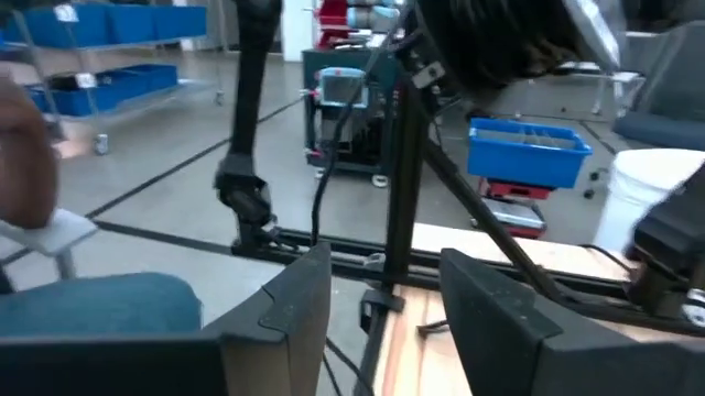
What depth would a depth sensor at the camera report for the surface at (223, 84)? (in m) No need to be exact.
Approximately 4.9m
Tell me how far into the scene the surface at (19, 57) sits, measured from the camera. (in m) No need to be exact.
Approximately 2.6m
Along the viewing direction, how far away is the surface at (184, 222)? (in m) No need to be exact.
Approximately 2.1m
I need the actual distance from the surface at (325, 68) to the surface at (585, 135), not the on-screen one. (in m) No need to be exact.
Approximately 2.9m
